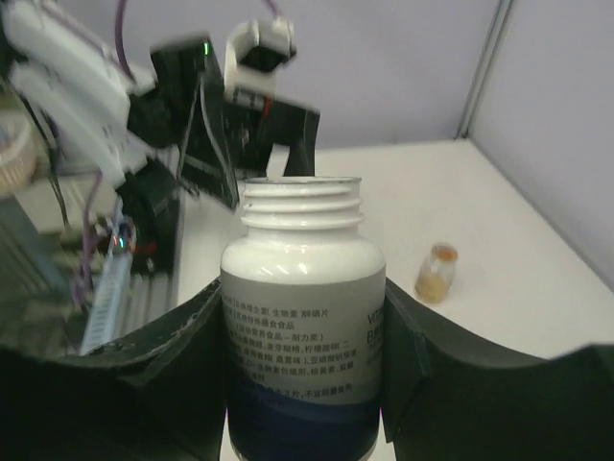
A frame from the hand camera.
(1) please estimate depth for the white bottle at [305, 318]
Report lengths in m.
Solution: ~0.093 meters
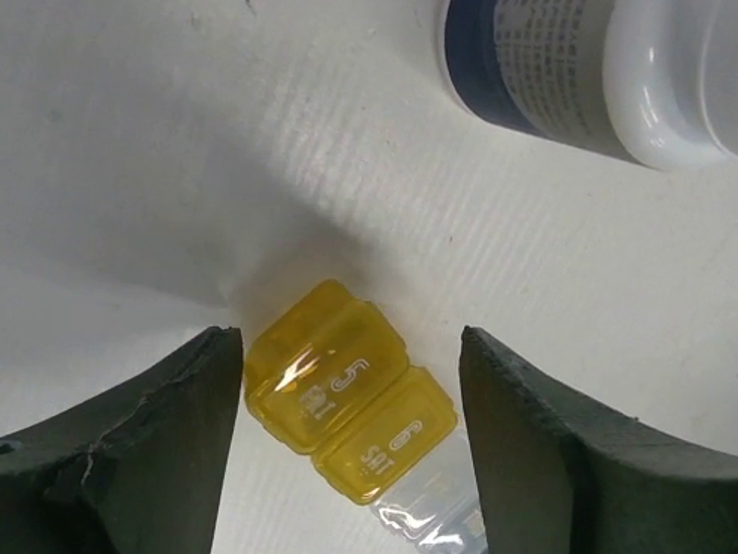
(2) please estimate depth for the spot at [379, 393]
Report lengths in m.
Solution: ~0.157 meters
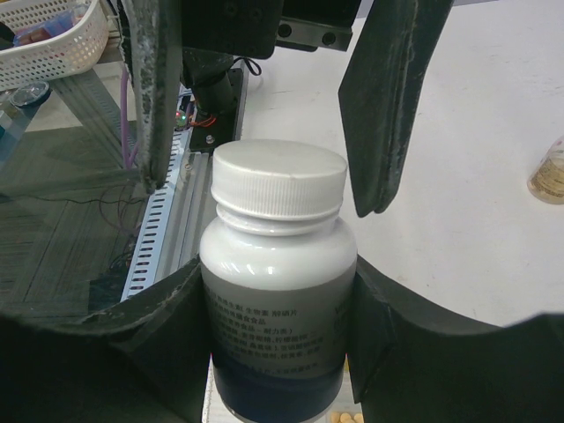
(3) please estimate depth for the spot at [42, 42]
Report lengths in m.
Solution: ~0.629 meters
